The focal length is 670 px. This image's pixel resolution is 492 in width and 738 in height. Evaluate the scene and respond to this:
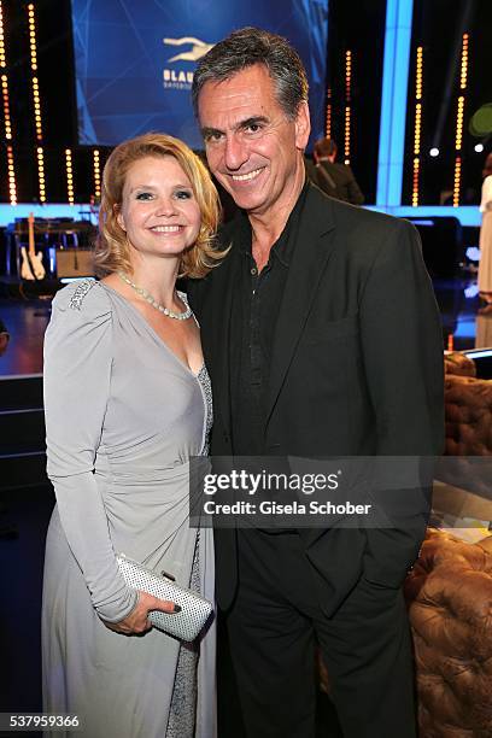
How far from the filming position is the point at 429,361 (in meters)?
1.56

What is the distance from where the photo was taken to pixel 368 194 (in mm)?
13055

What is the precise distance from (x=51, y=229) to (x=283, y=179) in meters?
8.39

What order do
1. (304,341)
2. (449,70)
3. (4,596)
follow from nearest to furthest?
(304,341)
(4,596)
(449,70)

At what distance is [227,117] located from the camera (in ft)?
5.32

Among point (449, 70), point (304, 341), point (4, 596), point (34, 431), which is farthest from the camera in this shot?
point (449, 70)

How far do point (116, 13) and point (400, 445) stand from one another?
34.9 ft

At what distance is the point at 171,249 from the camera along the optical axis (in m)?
1.73

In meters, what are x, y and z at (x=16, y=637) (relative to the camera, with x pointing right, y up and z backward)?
(-1.01, -1.18, -2.96)

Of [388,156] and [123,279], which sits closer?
[123,279]

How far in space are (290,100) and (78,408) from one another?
90 cm

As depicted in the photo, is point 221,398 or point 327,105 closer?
point 221,398

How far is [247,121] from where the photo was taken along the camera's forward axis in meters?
1.61

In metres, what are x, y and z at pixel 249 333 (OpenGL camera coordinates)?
(0.01, 0.09, -1.69)

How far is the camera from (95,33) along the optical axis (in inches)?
405

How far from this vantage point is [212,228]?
76.1 inches

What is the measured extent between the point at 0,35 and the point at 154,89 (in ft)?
7.74

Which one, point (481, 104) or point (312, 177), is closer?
point (312, 177)

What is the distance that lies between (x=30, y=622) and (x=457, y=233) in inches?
400

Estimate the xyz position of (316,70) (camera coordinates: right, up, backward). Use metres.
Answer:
(1.24, 5.23, -11.76)

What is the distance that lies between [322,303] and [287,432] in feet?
1.02

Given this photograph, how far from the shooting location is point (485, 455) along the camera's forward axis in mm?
2988

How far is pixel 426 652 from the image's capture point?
187cm
